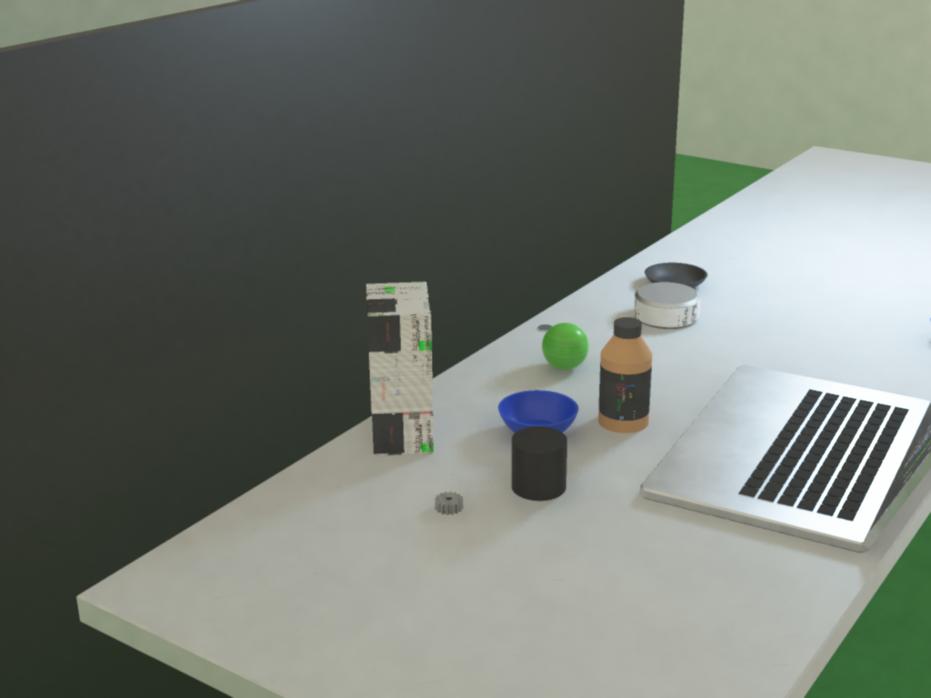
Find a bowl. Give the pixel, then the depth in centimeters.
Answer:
(537, 410), 143.6 centimeters

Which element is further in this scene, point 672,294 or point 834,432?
point 672,294

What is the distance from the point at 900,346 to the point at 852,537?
49.2cm

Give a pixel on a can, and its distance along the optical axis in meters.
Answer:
(666, 305), 1.654 meters

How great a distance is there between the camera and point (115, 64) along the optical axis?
4.632ft

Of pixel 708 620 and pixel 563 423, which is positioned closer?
pixel 708 620

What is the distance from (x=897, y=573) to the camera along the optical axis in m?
2.26

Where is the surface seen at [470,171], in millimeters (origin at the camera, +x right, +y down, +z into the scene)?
(8, -280, 2040)

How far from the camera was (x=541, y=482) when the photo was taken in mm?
1269

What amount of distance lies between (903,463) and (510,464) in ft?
1.29

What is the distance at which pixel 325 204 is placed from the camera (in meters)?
1.76

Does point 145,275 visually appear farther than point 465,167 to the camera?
No

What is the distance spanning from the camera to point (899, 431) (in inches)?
54.36

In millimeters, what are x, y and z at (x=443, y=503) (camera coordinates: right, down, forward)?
(-22, 150, 1255)

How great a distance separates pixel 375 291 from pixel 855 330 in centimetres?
66.5

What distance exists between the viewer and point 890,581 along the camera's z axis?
7.349ft

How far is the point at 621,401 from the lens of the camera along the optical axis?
1.39 metres

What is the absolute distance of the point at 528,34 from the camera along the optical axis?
2.09 m

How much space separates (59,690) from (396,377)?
60.6cm
